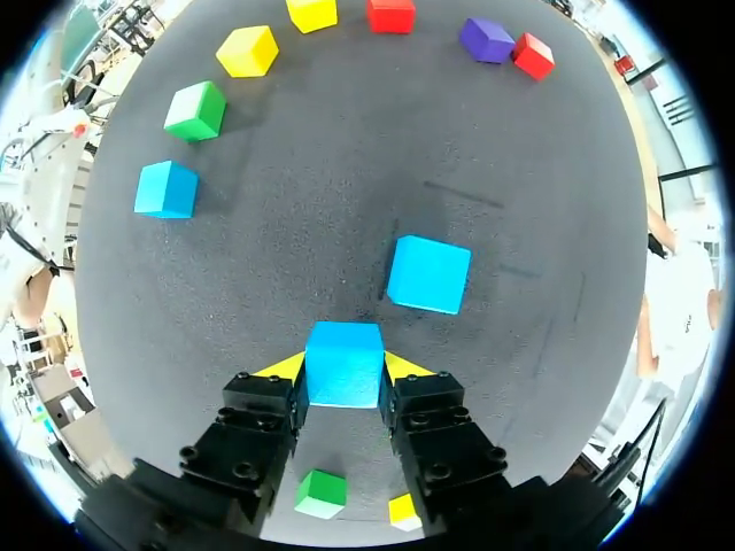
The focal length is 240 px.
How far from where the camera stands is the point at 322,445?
133 millimetres

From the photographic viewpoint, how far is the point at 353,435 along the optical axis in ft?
0.43

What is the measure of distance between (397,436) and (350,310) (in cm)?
7.4

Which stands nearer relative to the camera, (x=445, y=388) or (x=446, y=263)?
(x=445, y=388)

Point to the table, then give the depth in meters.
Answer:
(288,241), 0.128 meters

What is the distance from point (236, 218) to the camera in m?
0.13

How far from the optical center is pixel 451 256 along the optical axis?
0.320 ft

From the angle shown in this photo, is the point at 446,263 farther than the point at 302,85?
No

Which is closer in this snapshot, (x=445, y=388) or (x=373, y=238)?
(x=445, y=388)

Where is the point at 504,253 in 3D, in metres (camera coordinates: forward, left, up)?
(0.124, -0.090, 0.009)

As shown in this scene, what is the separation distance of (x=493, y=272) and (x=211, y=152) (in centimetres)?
19.1

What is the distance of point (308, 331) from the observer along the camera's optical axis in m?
0.13

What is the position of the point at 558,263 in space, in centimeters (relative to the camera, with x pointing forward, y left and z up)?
(12.2, -14.1, 0.3)

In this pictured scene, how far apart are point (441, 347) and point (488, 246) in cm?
6.4

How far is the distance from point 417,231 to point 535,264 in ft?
0.28

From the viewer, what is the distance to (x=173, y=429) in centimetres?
13.9

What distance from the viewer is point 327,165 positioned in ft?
0.41

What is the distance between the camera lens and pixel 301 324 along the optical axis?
0.426ft

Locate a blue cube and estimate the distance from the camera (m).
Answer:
[346, 350], 0.083 m
